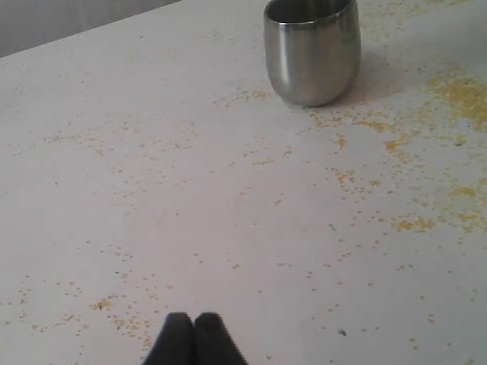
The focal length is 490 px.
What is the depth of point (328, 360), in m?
0.245
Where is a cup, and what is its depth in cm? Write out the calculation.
Location: (313, 38)
Endpoints: (266, 52), (360, 52)
Apparent span = 360 - 266 = 94 px
Physical span ~ 7.1 cm
Depth = focal length * physical span / apparent span = 490 * 7.1 / 94 = 37.0 cm
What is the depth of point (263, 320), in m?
0.270
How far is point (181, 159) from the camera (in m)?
0.402
